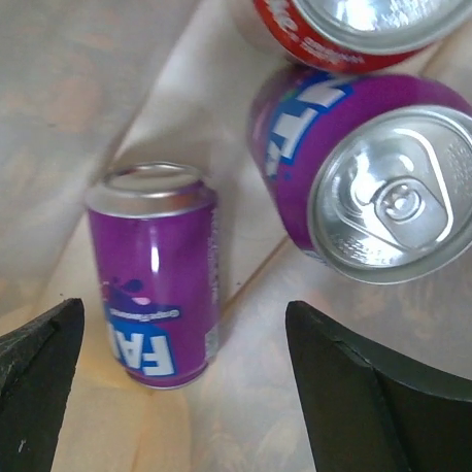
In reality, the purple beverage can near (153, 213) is 59 mm wide.
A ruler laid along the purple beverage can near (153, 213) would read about 121 mm.
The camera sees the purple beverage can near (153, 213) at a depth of 177 mm.
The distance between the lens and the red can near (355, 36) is 96 mm.
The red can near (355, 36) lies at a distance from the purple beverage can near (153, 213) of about 105 mm.
